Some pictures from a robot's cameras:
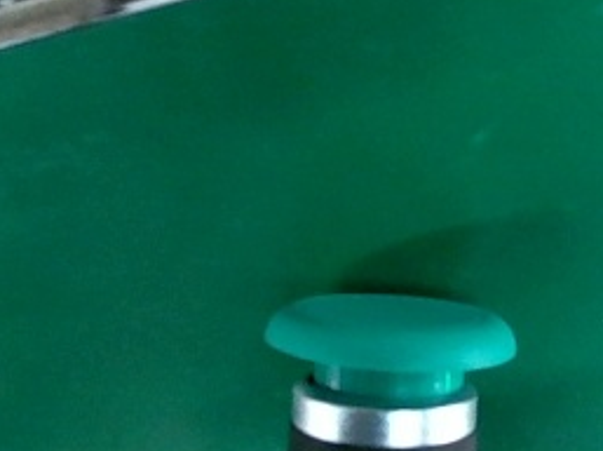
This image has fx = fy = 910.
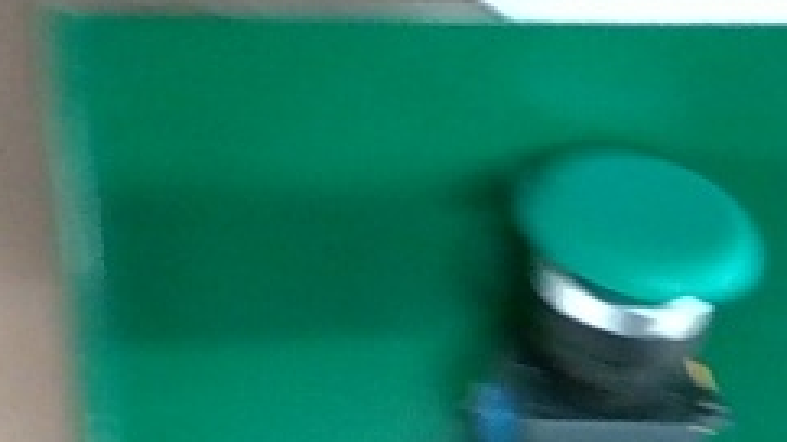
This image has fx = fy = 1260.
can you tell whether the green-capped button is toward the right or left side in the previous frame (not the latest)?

Right.

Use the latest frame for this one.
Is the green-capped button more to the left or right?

Right.

